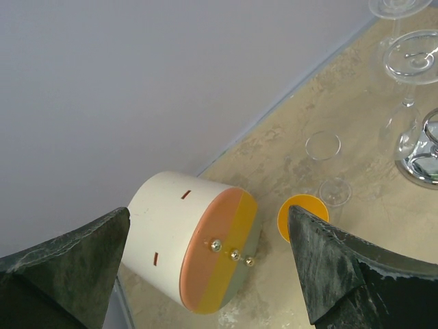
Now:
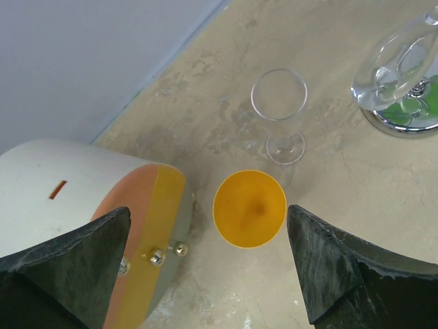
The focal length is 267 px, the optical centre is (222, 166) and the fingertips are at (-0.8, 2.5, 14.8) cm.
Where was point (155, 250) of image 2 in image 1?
[234, 249]
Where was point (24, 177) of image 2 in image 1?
[166, 188]
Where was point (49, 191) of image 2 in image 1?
[181, 195]
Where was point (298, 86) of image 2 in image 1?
[334, 139]
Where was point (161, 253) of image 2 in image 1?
[238, 252]
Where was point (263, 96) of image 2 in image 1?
[312, 145]
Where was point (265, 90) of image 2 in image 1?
[314, 143]
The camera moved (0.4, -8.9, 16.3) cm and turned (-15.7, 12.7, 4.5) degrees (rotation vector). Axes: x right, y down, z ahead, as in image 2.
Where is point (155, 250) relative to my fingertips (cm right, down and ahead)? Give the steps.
Same point in image 1: (234, 249)
Lens distortion: small
Corrected for the turn = (234, 249) rotated by (15.7, -12.7, -4.5) degrees = (178, 175)
Shift in y = 175 - 250 = -75 px
Pixels from centre = 175 - 166 = 9 px
Depth = (focal length × move down - pixels from centre × move ahead) / shift = (267 × (-8.9) - 9 × 16.3) / (-75) = (-2376.3 - 146.7) / (-75) = -2523 / (-75) = 33.6 cm
Right of the camera = (x - centre x) × depth / focal length = (155 - 222) × 33.6 / 267 = -8.4 cm
Down from the camera = (y - centre y) × depth / focal length = (250 - 166) × 33.6 / 267 = 10.6 cm
From the fingertips = (right, down, depth) - fingertips = (-8.4, 10.6, 33.6) - (-0.8, 2.5, 14.8) = (-7.6, 8.1, 18.8) cm
Between the fingers? no
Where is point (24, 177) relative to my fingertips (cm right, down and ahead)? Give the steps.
Same point in image 1: (166, 188)
Lens distortion: small
Corrected for the turn = (166, 188) rotated by (15.7, -12.7, -4.5) degrees = (98, 120)
Shift in x = 98 - 24 = 74 px
Pixels from centre = 98 - 222 = -124 px
Depth = (focal length × move right - pixels from centre × move ahead) / shift = (267 × 0.4 - (-124) × 16.3) / 74 = (106.8 - (-2021.2)) / 74 = 2128 / 74 = 28.8 cm
Right of the camera ≈ -21.6 cm
Down from the camera ≈ 1.2 cm
From the fingertips = (right, down, depth) - fingertips = (-21.6, 1.2, 28.8) - (-0.8, 2.5, 14.8) = (-20.8, -1.3, 14.0) cm
Between the fingers? no
